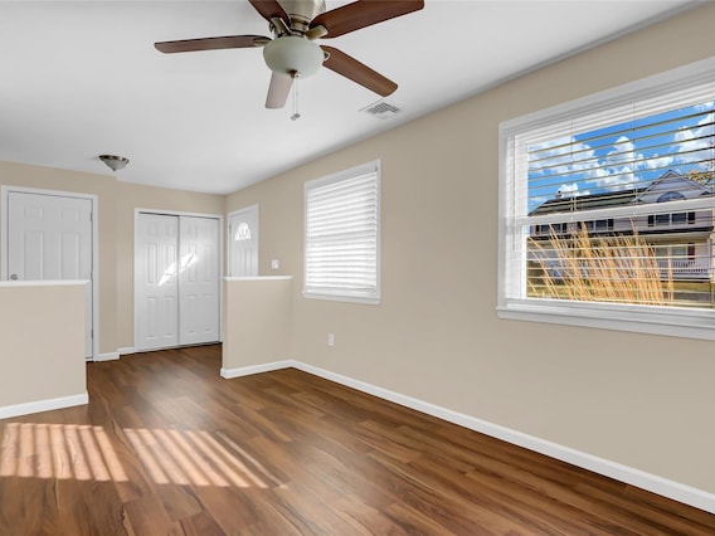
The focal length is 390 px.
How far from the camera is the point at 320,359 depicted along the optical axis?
439 centimetres

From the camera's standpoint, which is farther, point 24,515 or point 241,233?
point 241,233

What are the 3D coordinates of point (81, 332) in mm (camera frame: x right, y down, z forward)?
(-2567, 603, 3594)

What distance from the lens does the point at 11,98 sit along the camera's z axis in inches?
115

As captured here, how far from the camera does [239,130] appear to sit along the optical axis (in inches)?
141

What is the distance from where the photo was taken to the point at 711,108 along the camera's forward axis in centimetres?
194

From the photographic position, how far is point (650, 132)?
2.13 m

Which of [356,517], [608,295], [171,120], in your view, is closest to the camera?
[356,517]

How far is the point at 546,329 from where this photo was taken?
2.49m

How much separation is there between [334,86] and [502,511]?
108 inches

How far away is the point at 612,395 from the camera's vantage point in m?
2.20

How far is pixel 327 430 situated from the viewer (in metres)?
2.89

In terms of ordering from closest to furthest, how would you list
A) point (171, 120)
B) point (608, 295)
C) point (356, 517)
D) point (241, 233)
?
point (356, 517) → point (608, 295) → point (171, 120) → point (241, 233)

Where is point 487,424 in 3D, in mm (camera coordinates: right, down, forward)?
(938, 1128, 2792)

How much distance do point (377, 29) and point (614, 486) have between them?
9.19 feet

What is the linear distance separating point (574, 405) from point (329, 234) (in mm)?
2842

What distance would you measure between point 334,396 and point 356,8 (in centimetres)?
308

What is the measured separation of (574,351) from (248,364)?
3.37 metres

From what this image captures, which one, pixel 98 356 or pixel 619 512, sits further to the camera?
pixel 98 356

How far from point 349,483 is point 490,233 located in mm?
1873

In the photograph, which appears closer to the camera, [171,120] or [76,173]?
[171,120]

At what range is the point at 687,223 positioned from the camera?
2.00 meters

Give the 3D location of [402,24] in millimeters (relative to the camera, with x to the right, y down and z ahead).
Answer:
(237, -1289, 2052)
